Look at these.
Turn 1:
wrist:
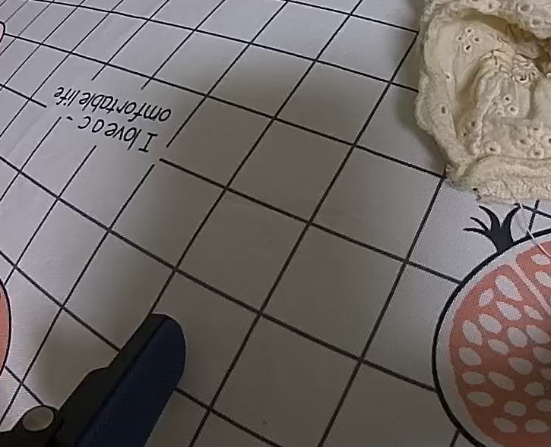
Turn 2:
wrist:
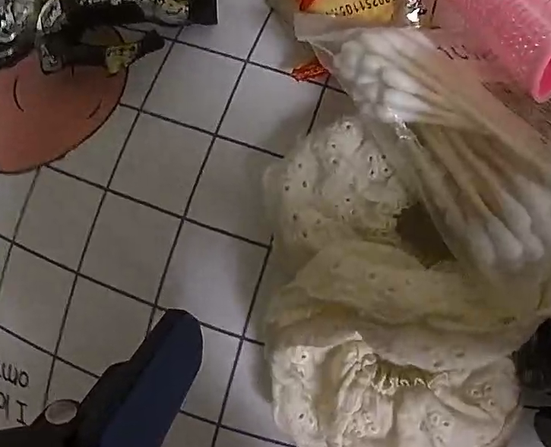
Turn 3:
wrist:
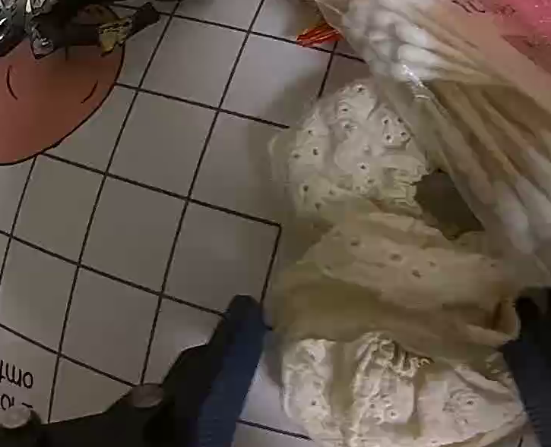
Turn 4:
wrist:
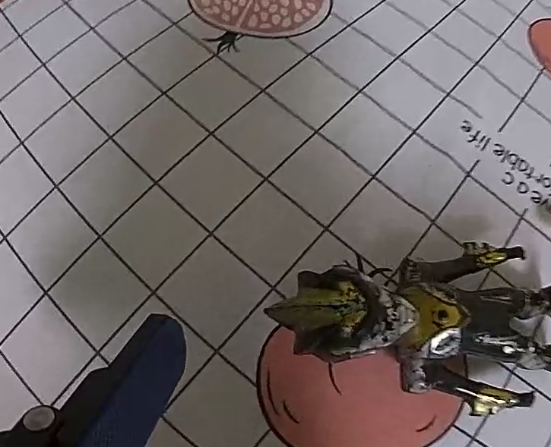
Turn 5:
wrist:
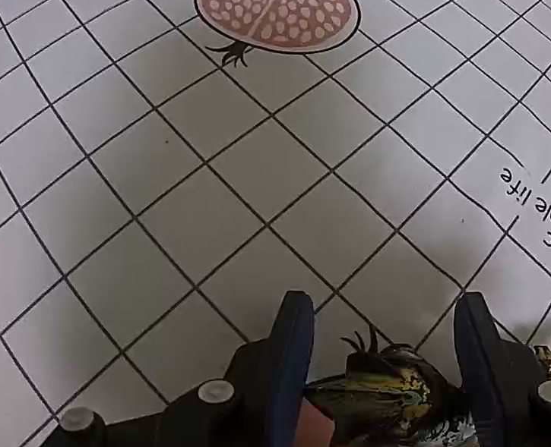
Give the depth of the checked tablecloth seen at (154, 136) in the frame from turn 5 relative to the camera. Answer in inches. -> 6.0 inches
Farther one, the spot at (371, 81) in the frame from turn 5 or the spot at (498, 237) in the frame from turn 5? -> the spot at (371, 81) in the frame from turn 5
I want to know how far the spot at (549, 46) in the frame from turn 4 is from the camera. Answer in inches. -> 8.4 inches
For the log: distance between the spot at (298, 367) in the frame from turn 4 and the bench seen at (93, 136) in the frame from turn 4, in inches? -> 4.6 inches
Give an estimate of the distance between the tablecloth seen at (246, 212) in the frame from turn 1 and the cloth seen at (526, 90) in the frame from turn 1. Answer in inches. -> 3.4 inches
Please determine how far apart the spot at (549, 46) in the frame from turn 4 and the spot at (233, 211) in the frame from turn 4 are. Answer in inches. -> 7.7 inches
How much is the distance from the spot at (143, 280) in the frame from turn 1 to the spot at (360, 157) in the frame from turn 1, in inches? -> 2.9 inches
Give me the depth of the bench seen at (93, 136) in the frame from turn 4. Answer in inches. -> 7.0 inches
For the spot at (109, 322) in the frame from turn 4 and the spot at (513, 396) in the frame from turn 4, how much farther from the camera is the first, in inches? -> 0.9 inches
